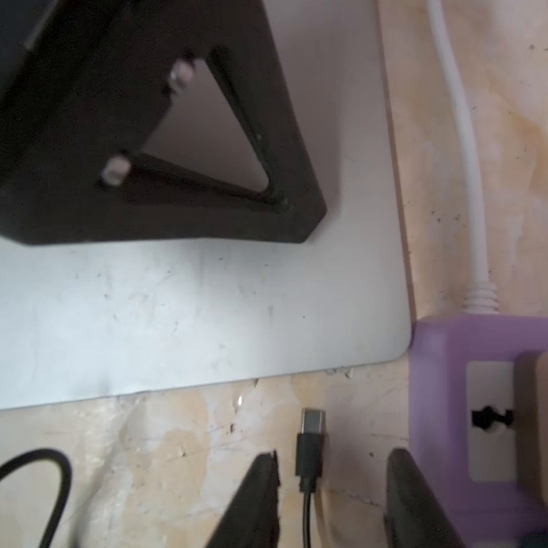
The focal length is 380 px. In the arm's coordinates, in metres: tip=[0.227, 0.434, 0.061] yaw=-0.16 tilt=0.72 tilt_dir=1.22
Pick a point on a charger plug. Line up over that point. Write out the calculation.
Charger plug: pixel (310, 426)
Going straight down, the gripper lands at: (311, 453)
Error right in the picture: about 0.000 m
Error up in the picture: about 0.007 m
Picture right, in the arm's axes = (cos(yaw), sin(yaw)) = (cos(-0.16), sin(-0.16)) = (0.987, -0.159)
Picture up, in the arm's axes = (-sin(yaw), cos(yaw)) = (0.159, 0.987)
Move = error right * picture right + error up * picture up = 0.000 * (0.987, -0.159) + 0.007 * (0.159, 0.987) = (0.001, 0.007) m
New position = tip + move = (0.227, 0.434) + (0.001, 0.007) = (0.228, 0.441) m
Distance to move = sqrt(0.001^2 + 0.007^2) = 0.007 m
Lined up before moving (within 0.02 m)? 0.007 < 0.02, so yes
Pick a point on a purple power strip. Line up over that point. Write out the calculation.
Purple power strip: pixel (433, 383)
Going straight down, the gripper lands at: (311, 453)
Error right in the picture: about 0.038 m
Error up in the picture: about 0.022 m
Picture right, in the arm's axes = (cos(yaw), sin(yaw)) = (cos(-0.16), sin(-0.16)) = (0.987, -0.159)
Picture up, in the arm's axes = (-sin(yaw), cos(yaw)) = (0.159, 0.987)
Move = error right * picture right + error up * picture up = 0.038 * (0.987, -0.159) + 0.022 * (0.159, 0.987) = (0.041, 0.016) m
New position = tip + move = (0.227, 0.434) + (0.041, 0.016) = (0.268, 0.450) m
Distance to move = sqrt(0.041^2 + 0.016^2) = 0.044 m
Lined up before moving (within 0.02 m)? 0.044 >= 0.02, so no
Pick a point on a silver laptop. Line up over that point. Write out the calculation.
Silver laptop: pixel (74, 316)
Going straight down, the gripper lands at: (311, 453)
Error right in the picture: about -0.081 m
Error up in the picture: about 0.042 m
Picture right, in the arm's axes = (cos(yaw), sin(yaw)) = (cos(-0.16), sin(-0.16)) = (0.987, -0.159)
Picture up, in the arm's axes = (-sin(yaw), cos(yaw)) = (0.159, 0.987)
Move = error right * picture right + error up * picture up = -0.081 * (0.987, -0.159) + 0.042 * (0.159, 0.987) = (-0.073, 0.054) m
New position = tip + move = (0.227, 0.434) + (-0.073, 0.054) = (0.154, 0.488) m
Distance to move = sqrt((-0.073)^2 + 0.054^2) = 0.091 m
Lined up before moving (within 0.02 m)? 0.091 >= 0.02, so no
